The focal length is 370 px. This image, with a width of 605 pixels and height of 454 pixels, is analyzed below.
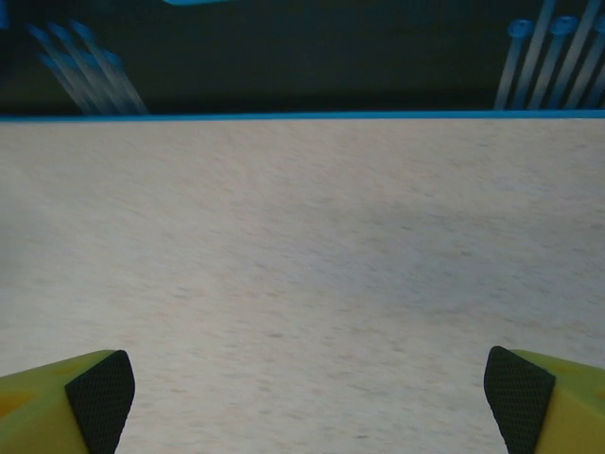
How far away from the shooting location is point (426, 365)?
281 millimetres

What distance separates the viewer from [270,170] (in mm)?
435

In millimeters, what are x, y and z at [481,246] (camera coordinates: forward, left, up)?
(328, -158, -14)

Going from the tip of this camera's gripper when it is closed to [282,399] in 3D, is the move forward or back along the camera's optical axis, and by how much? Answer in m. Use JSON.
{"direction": "forward", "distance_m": 0.193}

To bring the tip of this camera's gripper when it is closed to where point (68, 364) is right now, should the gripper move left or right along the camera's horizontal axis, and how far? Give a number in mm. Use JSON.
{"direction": "left", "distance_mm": 53}

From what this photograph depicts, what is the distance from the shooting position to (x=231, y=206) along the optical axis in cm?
41.4

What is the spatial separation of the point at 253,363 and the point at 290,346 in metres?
0.033

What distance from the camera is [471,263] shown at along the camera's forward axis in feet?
1.053

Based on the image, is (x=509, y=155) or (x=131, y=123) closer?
(x=509, y=155)

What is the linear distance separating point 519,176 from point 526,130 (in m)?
0.069

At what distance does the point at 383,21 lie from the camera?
1.298 ft

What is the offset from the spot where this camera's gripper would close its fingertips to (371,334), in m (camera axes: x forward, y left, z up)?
(0.209, -0.054, -0.050)

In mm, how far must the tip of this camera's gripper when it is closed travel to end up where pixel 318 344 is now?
222

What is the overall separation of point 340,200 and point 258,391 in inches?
7.91

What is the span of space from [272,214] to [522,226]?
0.786ft

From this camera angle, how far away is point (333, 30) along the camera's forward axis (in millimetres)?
416

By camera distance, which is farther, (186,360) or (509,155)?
(509,155)

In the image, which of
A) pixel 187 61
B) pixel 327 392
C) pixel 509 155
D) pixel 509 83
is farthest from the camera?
pixel 187 61

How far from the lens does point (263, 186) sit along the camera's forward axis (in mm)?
422

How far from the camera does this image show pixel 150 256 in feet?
1.295

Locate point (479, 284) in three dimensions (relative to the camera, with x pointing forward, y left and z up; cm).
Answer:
(30.9, -14.8, -4.5)

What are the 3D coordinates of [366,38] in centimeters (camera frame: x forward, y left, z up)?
(41.5, -7.0, 21.7)

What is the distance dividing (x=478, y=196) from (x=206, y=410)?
31.1cm

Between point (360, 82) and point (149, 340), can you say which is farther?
point (360, 82)

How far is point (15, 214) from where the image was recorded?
48.1cm

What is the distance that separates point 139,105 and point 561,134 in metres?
0.565

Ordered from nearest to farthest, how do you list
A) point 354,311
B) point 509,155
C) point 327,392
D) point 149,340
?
point 327,392
point 354,311
point 149,340
point 509,155
